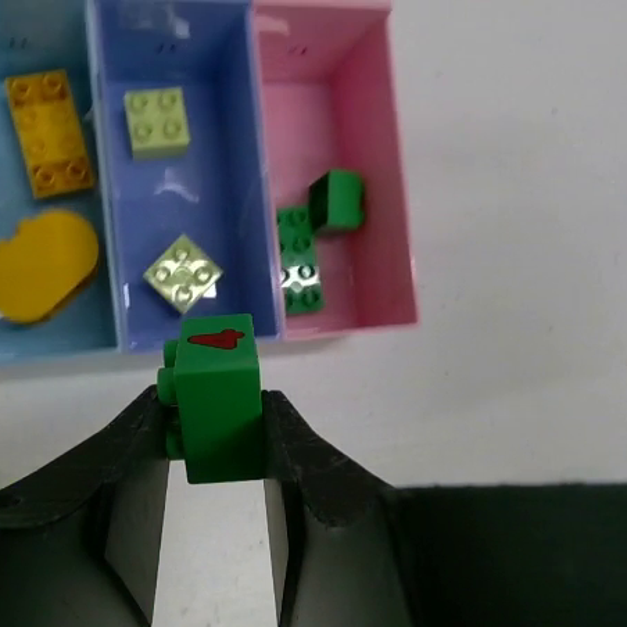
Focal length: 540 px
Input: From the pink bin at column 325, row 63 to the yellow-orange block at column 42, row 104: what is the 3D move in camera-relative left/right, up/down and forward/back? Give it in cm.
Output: Left 15.5 centimetres, then down 3.9 centimetres, then back 3.2 centimetres.
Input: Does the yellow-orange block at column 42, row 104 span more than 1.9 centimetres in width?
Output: Yes.
